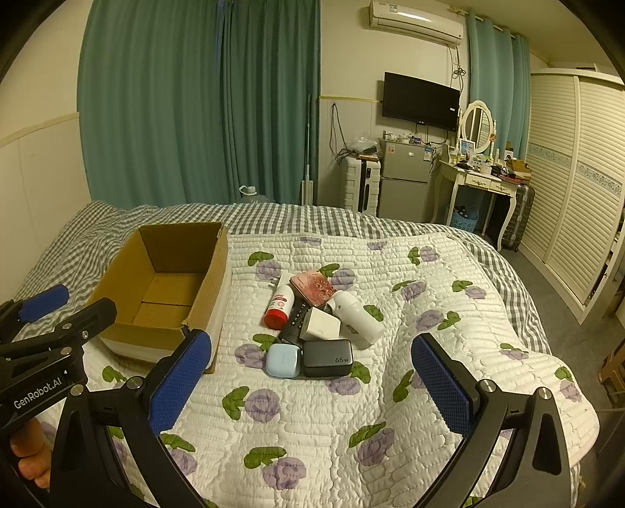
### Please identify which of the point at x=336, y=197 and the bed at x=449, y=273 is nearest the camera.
The bed at x=449, y=273

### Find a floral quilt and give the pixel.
x=312, y=421

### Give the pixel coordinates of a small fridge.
x=404, y=183

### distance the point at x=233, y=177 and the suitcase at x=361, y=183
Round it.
Around 4 ft

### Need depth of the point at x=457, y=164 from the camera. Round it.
Around 5 ft

